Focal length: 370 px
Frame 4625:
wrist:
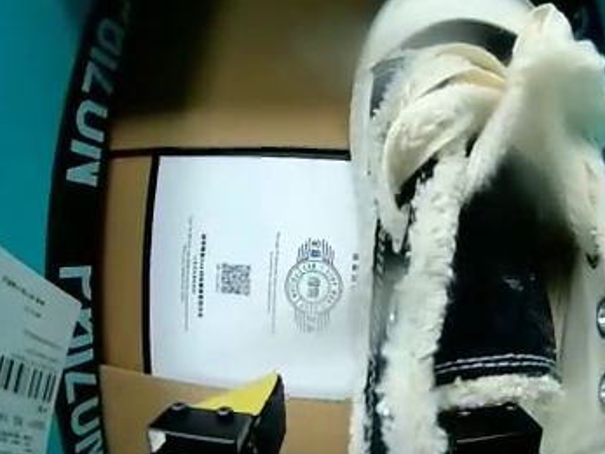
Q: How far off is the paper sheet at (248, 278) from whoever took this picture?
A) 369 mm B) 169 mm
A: B)
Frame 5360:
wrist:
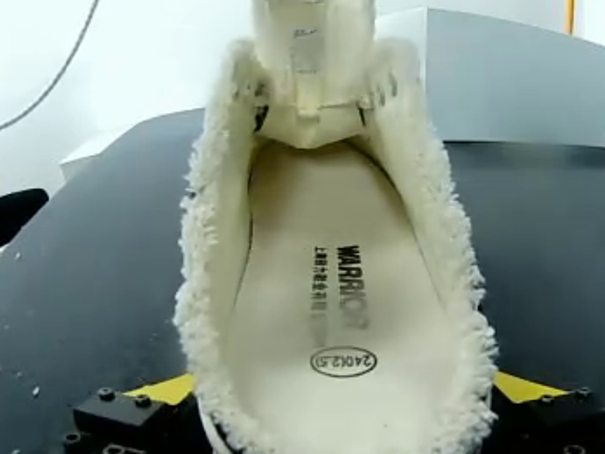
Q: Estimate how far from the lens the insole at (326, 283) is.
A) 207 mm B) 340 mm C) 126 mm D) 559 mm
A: C)
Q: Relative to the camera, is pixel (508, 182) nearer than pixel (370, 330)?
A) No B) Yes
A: A)
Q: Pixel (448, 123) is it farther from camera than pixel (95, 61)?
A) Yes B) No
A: B)
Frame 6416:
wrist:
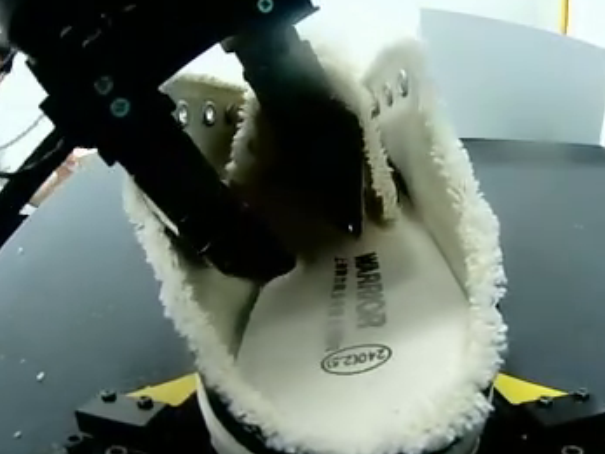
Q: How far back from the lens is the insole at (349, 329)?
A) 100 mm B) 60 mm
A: A)
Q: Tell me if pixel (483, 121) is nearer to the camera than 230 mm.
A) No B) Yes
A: A)
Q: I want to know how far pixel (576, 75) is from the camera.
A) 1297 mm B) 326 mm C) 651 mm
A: B)
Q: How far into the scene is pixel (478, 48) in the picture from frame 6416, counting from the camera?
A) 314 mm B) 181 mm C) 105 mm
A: A)
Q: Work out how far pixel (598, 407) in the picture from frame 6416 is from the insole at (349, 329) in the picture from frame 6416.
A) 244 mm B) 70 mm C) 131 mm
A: B)
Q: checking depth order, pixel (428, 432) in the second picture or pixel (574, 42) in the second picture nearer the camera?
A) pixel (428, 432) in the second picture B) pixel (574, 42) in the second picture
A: A)
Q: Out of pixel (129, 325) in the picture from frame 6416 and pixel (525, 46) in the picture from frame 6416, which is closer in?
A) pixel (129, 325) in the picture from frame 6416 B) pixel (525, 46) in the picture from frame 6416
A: A)
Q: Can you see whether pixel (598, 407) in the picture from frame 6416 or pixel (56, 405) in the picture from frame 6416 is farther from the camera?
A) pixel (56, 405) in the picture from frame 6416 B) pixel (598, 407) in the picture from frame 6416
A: A)
